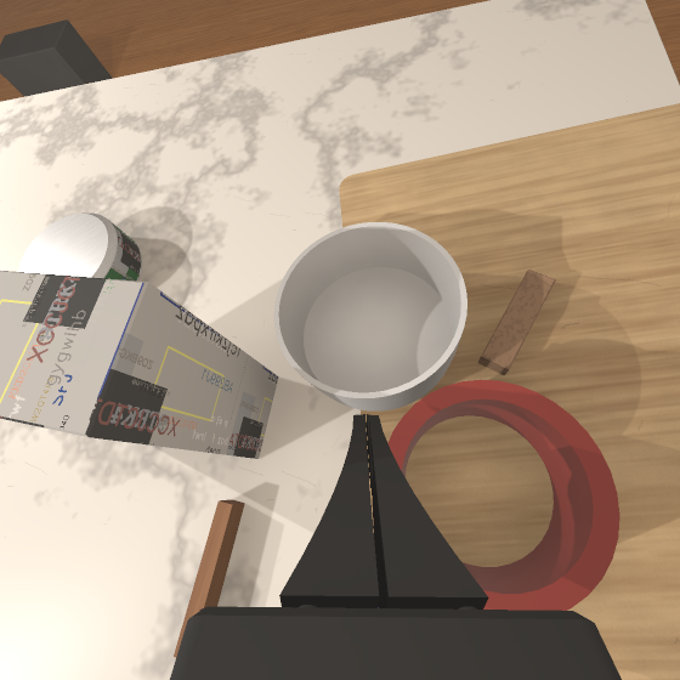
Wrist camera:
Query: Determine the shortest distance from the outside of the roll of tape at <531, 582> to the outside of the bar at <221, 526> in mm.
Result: 87 mm
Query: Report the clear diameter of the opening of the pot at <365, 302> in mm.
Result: 98 mm
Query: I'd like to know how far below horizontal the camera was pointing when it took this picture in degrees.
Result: 66 degrees
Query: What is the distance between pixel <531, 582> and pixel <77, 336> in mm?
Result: 197 mm
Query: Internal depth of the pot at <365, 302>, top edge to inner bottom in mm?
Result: 43 mm
